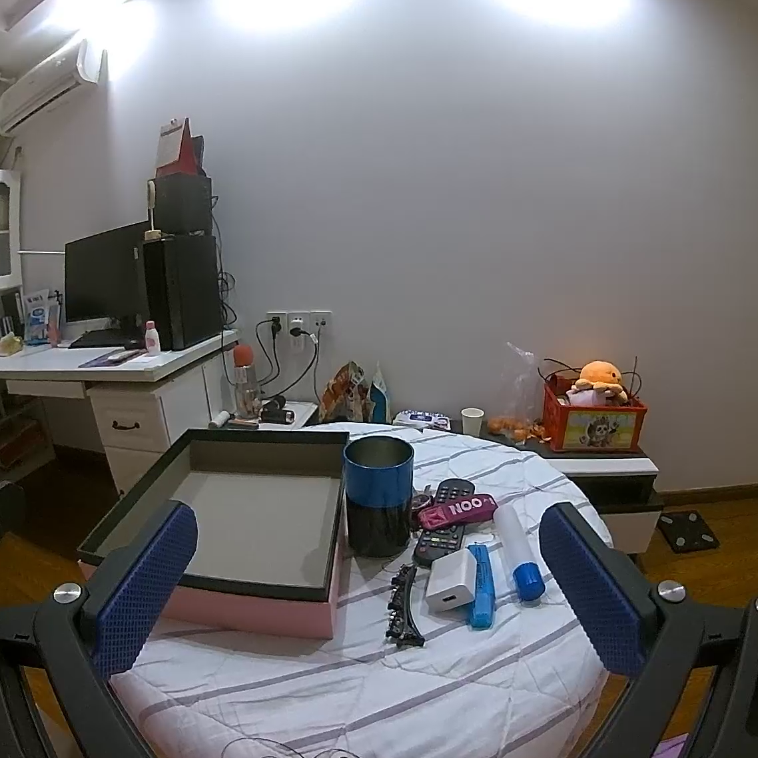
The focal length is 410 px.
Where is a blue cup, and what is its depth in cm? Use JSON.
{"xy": [367, 481], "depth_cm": 35.6}
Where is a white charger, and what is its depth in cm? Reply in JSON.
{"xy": [452, 580], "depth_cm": 31.1}
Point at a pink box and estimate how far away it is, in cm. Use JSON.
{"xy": [264, 496], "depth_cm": 48.2}
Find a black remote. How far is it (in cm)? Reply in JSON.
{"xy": [433, 544], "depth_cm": 38.5}
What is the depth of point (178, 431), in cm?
113.3
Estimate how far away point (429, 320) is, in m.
1.36
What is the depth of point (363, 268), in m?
1.35
